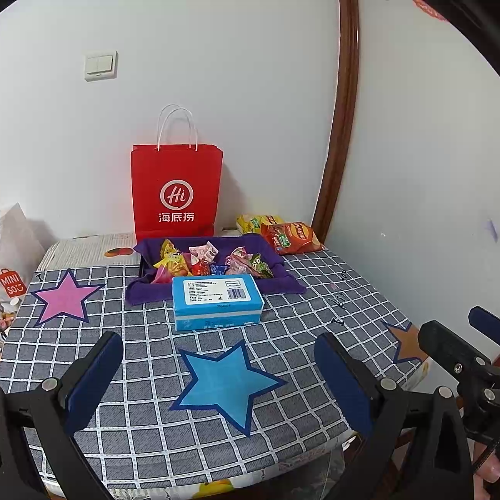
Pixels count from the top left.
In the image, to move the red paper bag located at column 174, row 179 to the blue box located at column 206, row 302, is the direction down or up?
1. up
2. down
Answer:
2.
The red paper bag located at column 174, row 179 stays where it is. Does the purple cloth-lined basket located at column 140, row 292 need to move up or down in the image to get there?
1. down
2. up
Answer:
2.
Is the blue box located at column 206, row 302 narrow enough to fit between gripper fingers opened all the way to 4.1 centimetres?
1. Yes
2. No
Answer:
2.
